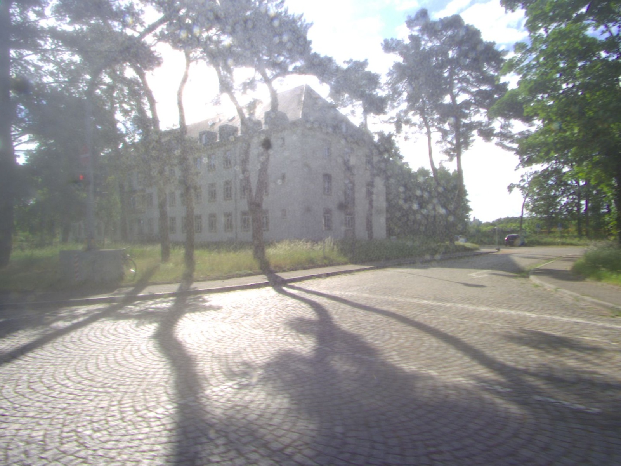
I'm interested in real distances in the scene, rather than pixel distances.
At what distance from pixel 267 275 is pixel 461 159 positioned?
2521 cm

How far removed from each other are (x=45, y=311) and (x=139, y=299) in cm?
229

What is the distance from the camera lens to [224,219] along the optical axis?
146 feet

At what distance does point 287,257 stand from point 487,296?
30.6 feet

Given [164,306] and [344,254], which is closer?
[164,306]

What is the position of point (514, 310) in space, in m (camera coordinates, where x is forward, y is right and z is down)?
(7.89, 4.24, 1.54)

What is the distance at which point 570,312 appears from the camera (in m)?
7.67

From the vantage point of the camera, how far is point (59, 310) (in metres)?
8.30

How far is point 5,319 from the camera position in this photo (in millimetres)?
7192

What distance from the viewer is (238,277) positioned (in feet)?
45.3

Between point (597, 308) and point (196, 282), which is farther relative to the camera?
point (196, 282)

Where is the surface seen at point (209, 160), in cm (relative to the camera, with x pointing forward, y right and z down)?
(4632, -1221, -839)

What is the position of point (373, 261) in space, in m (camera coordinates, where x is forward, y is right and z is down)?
(20.90, 3.45, 1.50)

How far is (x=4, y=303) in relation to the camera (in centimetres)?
913

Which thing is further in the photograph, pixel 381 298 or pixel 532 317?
pixel 381 298

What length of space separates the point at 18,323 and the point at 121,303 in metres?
2.62

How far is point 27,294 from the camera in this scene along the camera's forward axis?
10.2m

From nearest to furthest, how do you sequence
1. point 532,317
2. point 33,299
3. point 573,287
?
1. point 532,317
2. point 33,299
3. point 573,287

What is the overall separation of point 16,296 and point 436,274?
13.4 meters

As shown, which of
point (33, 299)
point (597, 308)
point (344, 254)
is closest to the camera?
point (597, 308)

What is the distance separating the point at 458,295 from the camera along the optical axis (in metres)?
9.65

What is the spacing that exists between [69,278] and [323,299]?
26.0 feet

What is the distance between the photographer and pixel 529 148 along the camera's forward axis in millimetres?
14225
